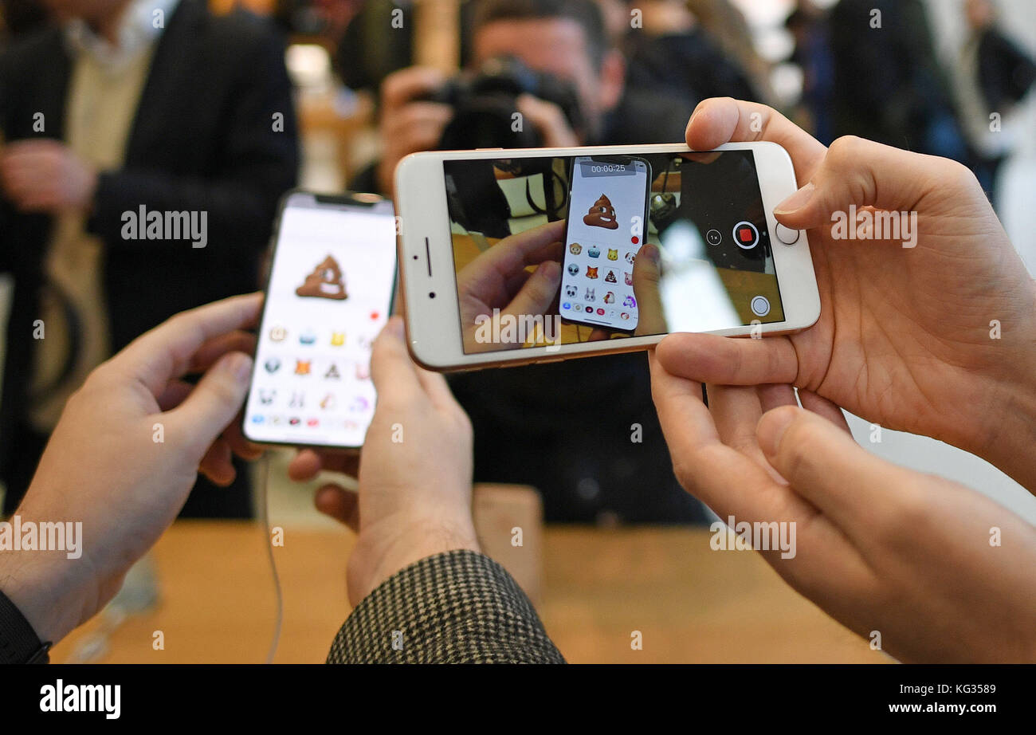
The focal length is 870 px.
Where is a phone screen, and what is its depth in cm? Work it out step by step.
Pixel: (607, 247)
Edge pixels: (455, 250), (769, 244)
Apparent size = √((769 − 455)² + (250 − 244)²) = 314 px
Real size ≈ 12.0 cm
Distance from the camera = focal length × real size / apparent size = 870 × 12.0 / 314 = 33.2 cm
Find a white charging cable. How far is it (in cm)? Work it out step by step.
Pixel: (270, 549)
Edge pixels: (262, 456), (272, 662)
Apparent size = √((272 − 262)² + (662 − 456)²) = 206 px
Real size ≈ 10.3 cm
Distance from the camera = focal length × real size / apparent size = 870 × 10.3 / 206 = 43.5 cm
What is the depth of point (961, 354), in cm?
32.9
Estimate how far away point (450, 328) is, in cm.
32.0
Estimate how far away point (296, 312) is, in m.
0.391
